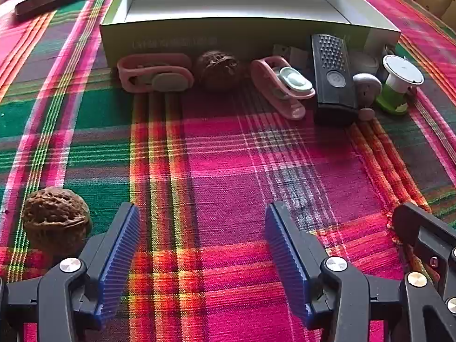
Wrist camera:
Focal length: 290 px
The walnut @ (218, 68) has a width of 29 mm.
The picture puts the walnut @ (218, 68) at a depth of 167 mm.
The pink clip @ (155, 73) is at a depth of 174 mm.
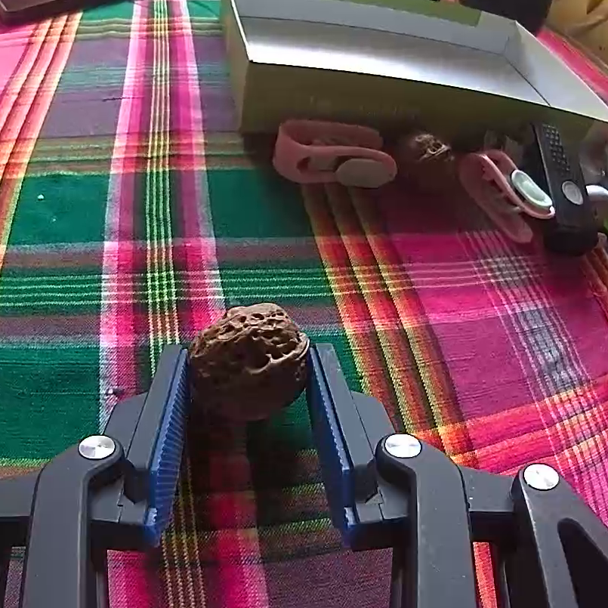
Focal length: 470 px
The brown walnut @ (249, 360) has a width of 27 mm.
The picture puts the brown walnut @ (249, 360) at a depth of 105 mm.
